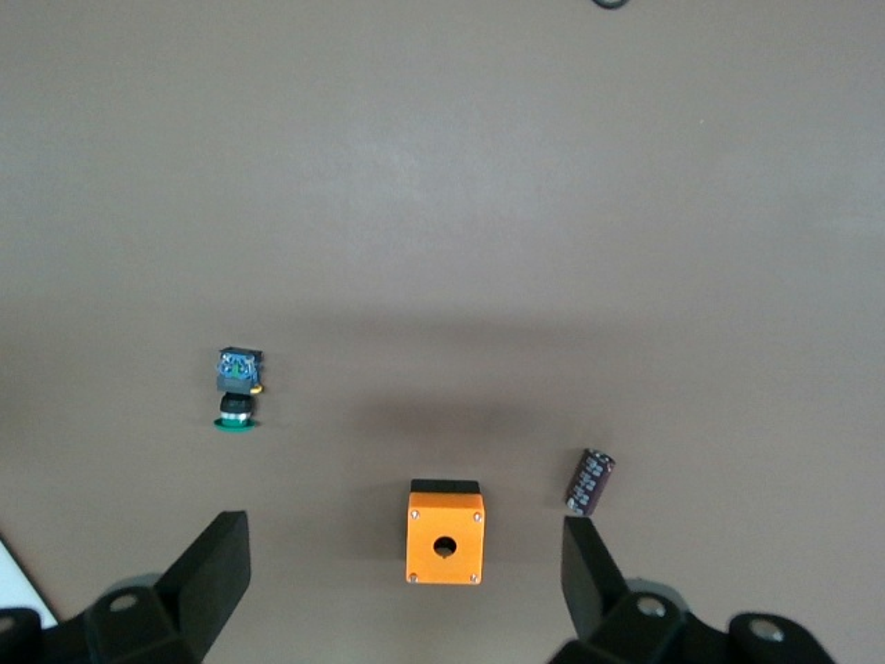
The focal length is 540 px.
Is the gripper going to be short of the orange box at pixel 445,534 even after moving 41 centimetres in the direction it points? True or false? false
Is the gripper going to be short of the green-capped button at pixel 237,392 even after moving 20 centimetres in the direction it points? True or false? true
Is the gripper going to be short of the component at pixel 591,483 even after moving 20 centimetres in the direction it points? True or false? true
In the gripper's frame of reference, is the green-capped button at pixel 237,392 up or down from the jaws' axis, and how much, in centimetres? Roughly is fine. down 4 centimetres
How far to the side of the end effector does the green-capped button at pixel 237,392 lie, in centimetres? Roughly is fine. left 18 centimetres
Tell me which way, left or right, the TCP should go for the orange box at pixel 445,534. right
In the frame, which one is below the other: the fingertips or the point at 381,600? the point at 381,600
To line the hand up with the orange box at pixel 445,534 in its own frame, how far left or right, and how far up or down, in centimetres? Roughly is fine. right 1 centimetre; down 17 centimetres
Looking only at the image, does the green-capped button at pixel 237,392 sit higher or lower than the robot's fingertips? higher
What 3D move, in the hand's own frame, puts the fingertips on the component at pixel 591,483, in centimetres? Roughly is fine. right 16 centimetres, down 13 centimetres, forward 36 centimetres
